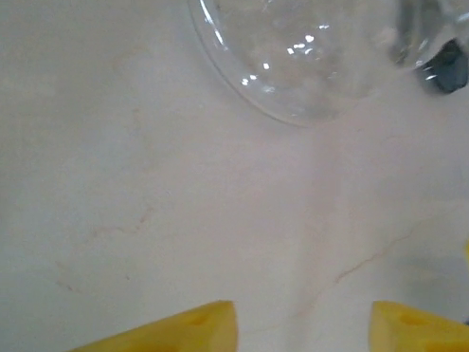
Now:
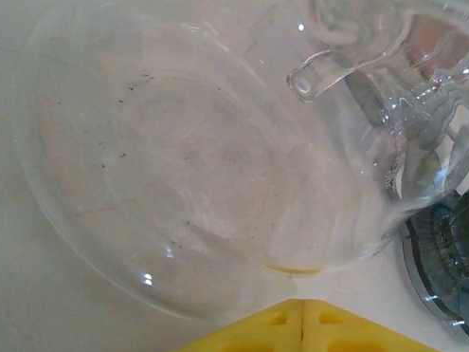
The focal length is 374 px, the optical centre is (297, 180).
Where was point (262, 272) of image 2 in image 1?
out of view
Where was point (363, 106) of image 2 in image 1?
out of view
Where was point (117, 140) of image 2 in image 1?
out of view
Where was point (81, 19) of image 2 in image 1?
out of view
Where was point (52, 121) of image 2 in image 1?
out of view
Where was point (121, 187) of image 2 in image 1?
out of view
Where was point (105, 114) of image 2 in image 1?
out of view
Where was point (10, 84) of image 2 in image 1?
out of view
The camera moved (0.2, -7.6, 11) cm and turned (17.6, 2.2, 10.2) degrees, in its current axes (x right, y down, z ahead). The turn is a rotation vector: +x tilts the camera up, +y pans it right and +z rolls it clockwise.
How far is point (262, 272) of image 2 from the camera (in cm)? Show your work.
Same point in image 1: out of view, so can't triangulate
Depth by eye ≈ 12.5 cm
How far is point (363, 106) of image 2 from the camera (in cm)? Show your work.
Same point in image 1: out of view, so can't triangulate
Depth by eye ≈ 20.9 cm
